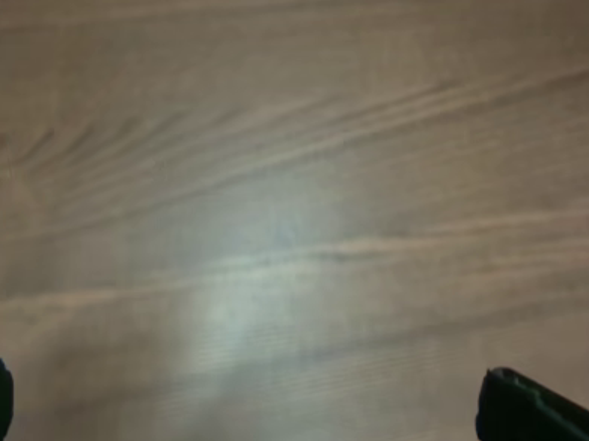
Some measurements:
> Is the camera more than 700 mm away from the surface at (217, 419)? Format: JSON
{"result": false}
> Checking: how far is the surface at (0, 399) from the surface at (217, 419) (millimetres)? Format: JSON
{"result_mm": 257}
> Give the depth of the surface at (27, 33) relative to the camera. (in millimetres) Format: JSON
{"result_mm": 358}
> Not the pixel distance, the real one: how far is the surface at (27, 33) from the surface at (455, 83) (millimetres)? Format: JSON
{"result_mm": 352}
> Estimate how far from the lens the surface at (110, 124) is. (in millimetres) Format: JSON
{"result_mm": 355}
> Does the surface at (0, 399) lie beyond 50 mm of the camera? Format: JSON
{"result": true}
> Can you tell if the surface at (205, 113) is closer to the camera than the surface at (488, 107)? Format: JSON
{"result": true}
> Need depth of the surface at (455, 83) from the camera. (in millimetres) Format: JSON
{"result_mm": 430}
